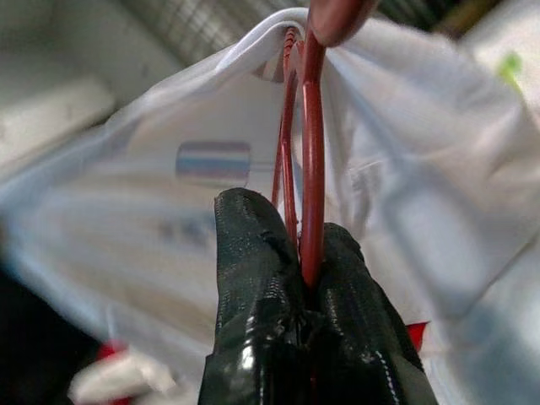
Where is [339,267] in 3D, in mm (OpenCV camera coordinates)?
(13, 14, 68)

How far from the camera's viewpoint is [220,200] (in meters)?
0.09

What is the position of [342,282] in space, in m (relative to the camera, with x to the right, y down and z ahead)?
(0.013, 0.016, 0.065)

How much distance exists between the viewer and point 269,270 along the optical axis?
6.2 cm

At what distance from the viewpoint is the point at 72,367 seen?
3.073 ft

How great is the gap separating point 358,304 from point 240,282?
2.1cm

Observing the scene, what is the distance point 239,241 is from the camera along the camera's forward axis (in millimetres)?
70

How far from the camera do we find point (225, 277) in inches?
2.63

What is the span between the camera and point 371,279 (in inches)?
2.77

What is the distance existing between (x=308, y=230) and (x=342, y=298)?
1.4 cm

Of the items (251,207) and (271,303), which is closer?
(271,303)

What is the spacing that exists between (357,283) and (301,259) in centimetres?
1.2

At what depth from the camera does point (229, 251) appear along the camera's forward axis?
0.233 ft

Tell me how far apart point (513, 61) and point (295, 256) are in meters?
0.47

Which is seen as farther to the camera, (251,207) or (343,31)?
(251,207)

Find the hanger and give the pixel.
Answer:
[312, 152]

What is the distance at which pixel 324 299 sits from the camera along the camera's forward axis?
6.3cm
